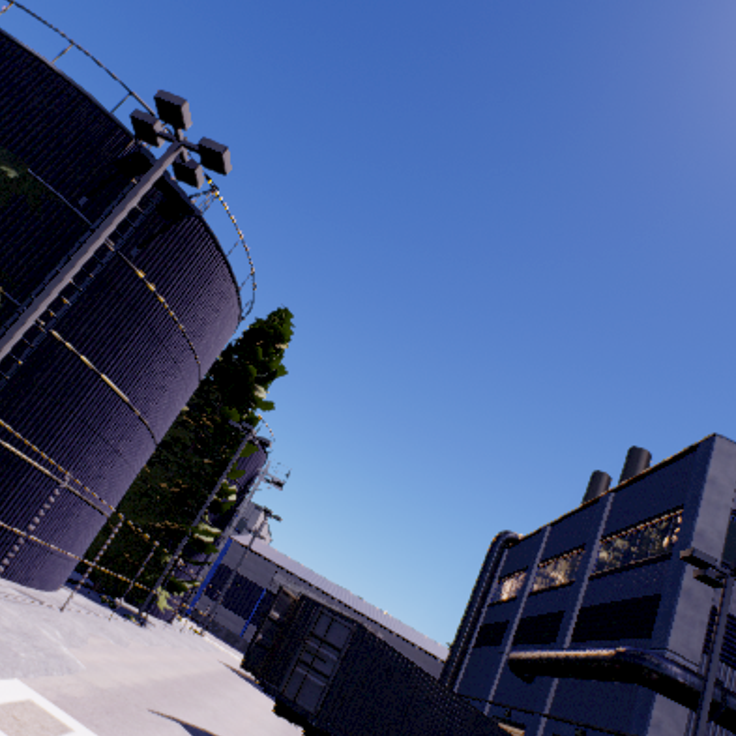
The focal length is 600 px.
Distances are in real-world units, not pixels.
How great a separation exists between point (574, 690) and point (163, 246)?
22.0m

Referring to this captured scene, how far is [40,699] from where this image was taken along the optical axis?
29.6 ft

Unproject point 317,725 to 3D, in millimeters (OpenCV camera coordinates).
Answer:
(-1258, 8163, 14105)

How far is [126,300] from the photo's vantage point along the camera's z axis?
57.6ft

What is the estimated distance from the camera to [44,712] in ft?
28.2

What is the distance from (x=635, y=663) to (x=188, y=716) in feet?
40.6

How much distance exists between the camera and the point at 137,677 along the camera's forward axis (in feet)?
50.6

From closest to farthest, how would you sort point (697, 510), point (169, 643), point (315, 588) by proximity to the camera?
point (697, 510)
point (169, 643)
point (315, 588)

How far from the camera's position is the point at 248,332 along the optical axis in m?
33.6

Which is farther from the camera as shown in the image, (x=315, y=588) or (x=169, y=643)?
(x=315, y=588)

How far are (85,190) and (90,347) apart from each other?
457 cm

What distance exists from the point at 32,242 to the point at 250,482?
91.6ft

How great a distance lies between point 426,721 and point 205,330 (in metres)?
14.1

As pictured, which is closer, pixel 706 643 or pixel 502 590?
pixel 706 643

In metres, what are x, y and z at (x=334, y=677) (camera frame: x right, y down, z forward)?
(-0.89, 7.23, 14.47)

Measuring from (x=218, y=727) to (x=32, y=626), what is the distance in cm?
569

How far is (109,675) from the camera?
1361cm

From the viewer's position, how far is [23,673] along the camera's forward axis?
963 cm

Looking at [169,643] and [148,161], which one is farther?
[169,643]

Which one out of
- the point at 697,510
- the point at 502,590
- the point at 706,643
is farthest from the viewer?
the point at 502,590

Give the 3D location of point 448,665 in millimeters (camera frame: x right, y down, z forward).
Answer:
(4758, 18617, 39503)

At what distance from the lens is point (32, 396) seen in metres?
15.6

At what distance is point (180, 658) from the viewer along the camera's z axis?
973 inches
